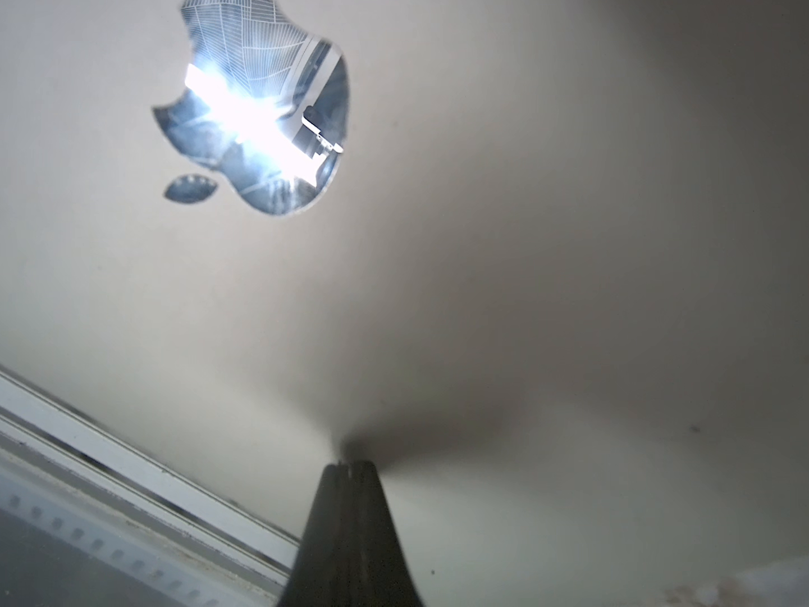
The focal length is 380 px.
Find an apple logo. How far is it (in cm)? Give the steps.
Pixel: (258, 103)
Endpoints: (194, 162), (308, 33)
Size in the image = sqrt((308 - 194)**2 + (162 - 33)**2) = 172 px
Actual size ~ 2.8 cm
Distance = focal length * actual size / size in the image = 380 * 2.8 / 172 = 6.2 cm
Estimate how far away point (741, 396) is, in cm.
7.2
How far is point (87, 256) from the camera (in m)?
0.08
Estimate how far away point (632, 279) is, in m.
0.06
